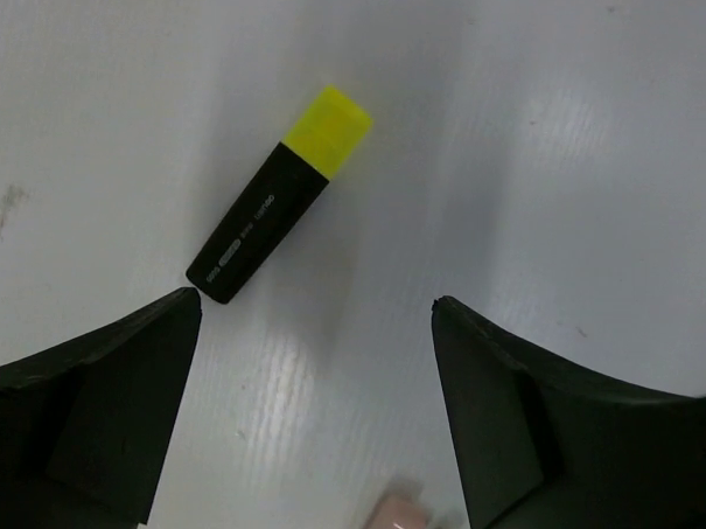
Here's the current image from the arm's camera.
Q1. what's the forward distance to the marker at column 305, row 161 from the fingertips along the gripper's axis
(Unit: millimeters) A rough figure will do. Return JSON.
A1. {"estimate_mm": 70}

Q2. Give the lateral move that would center the gripper on the marker at column 305, row 161. (Unit: millimeters) A rough figure will do. Return JSON. Use signs: + is right.
A2. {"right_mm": -6}

